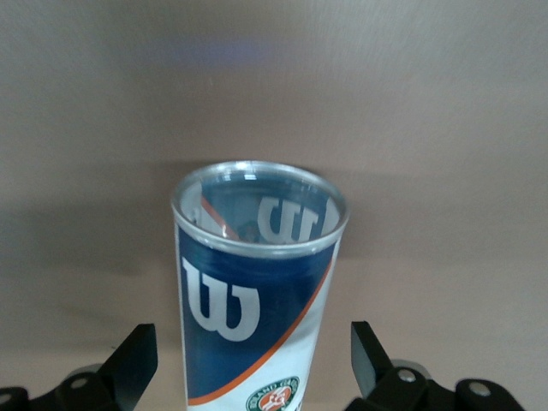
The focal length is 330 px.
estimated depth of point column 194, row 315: 13.5cm.
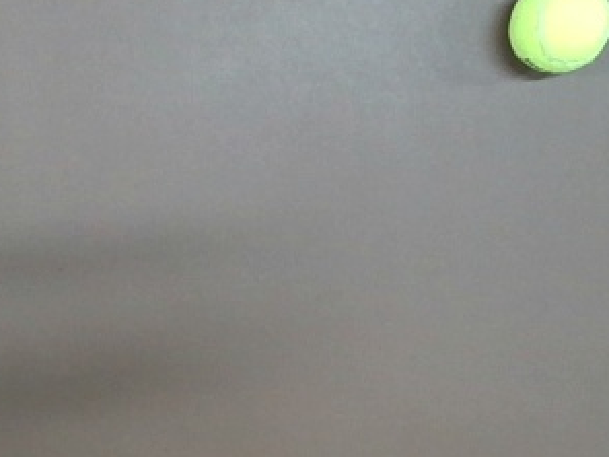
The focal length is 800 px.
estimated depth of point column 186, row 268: 62.6cm.
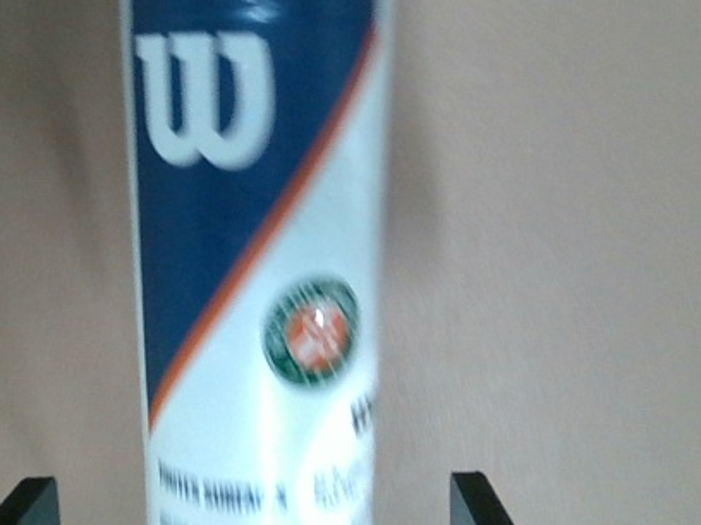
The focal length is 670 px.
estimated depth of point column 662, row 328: 24.3cm.
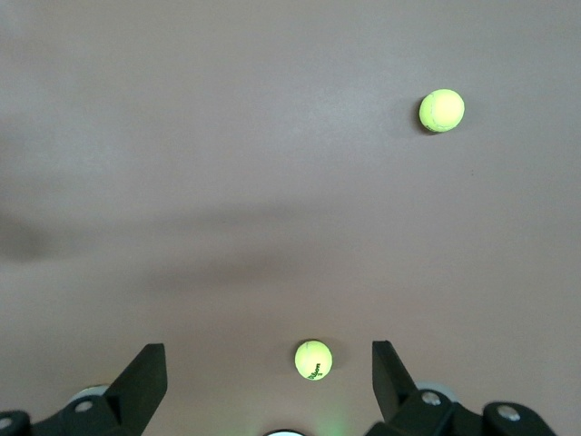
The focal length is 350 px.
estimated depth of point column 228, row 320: 67.4cm.
